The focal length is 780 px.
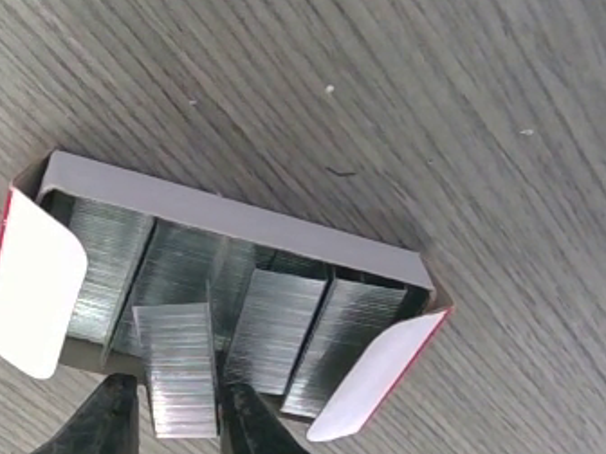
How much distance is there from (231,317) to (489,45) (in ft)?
0.195

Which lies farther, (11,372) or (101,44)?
(11,372)

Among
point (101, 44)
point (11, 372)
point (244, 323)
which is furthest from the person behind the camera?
point (11, 372)

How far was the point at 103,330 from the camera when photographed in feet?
0.443

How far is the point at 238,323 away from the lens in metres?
0.136

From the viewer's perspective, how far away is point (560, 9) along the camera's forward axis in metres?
0.120

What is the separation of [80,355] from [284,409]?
0.040m

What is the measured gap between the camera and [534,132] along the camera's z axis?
0.132 metres

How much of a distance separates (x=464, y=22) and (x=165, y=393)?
0.074 meters

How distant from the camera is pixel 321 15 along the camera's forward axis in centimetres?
11.7

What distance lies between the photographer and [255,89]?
0.123 metres

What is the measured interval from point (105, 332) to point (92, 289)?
0.010 metres

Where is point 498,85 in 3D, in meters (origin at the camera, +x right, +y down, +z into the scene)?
(0.029, -0.021, 0.126)

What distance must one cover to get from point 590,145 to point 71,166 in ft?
0.274

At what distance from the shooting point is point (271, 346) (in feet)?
0.454

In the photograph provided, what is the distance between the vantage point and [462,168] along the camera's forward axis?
135mm

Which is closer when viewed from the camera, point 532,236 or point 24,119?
point 24,119

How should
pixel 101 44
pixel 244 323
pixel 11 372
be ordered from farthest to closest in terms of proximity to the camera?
1. pixel 11 372
2. pixel 244 323
3. pixel 101 44

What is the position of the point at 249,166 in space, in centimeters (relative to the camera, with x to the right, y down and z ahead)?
(-0.9, -1.0, 13.1)

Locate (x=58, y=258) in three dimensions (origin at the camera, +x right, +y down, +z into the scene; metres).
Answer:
(-0.037, 0.005, 0.115)

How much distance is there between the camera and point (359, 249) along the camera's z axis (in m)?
0.137

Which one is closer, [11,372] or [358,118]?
[358,118]
